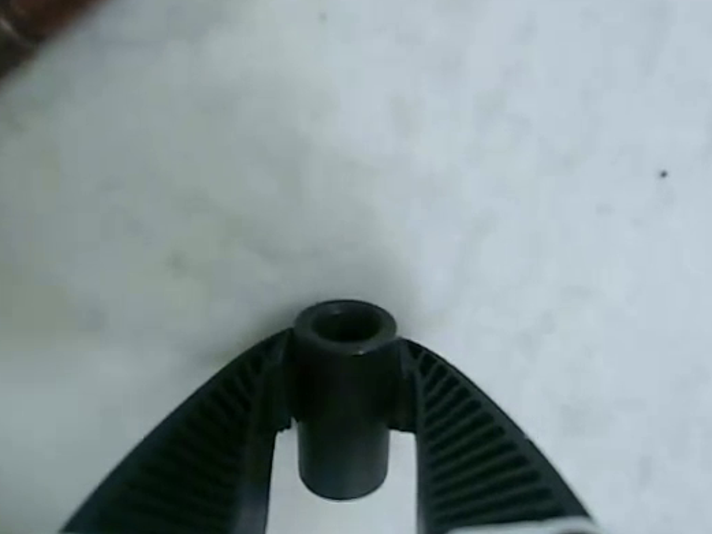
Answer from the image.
the black cylindrical sleeve seen at x=345, y=424 range from camera: 11.8 centimeters
depth gap point x=660, y=454 vs point x=278, y=413: 2.2 centimeters
point x=689, y=44 ↔ the black cylindrical sleeve seen at x=345, y=424 distance: 9.6 centimeters
distance point x=278, y=413 to point x=545, y=11: 8.8 centimeters
depth at point x=689, y=44: 11.3 centimeters
point x=237, y=404 distance from viewpoint: 10.7 centimeters
